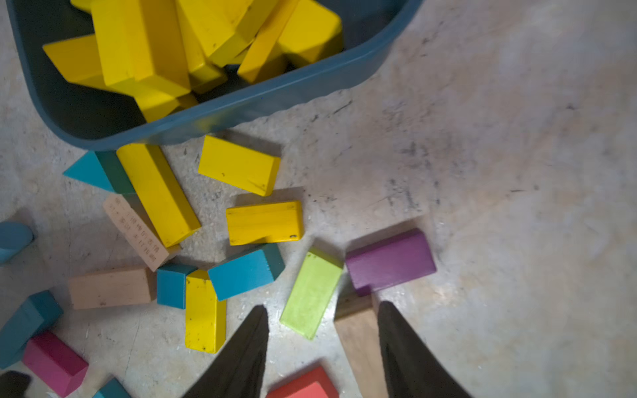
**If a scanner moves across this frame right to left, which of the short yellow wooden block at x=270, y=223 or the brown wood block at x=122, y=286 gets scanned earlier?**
the short yellow wooden block

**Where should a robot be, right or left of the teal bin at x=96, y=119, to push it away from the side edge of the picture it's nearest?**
left

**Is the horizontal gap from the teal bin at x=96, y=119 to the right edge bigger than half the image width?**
yes

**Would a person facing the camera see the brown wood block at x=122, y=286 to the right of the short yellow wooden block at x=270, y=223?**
yes

